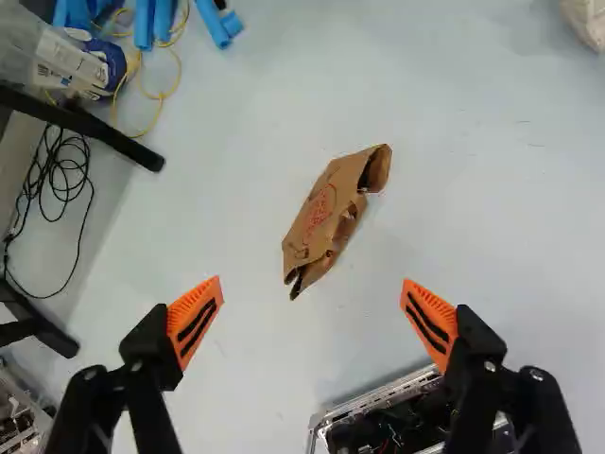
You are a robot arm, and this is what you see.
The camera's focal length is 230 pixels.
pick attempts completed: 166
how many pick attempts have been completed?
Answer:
166 pick attempts have been completed.
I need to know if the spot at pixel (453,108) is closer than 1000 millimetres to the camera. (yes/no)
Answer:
yes
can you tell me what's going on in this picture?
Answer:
a gripper with two orange fingertips is open above a pale surface with a crumpled brown paper bag on it, with cables, blue pieces and some metal-framed equipment around the edges.
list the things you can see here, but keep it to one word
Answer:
bag
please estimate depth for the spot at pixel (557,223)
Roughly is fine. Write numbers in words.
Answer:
seven hundred two millimetres
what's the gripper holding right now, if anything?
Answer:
nothing, it's empty
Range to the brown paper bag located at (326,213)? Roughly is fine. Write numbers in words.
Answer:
five hundred forty-nine millimetres
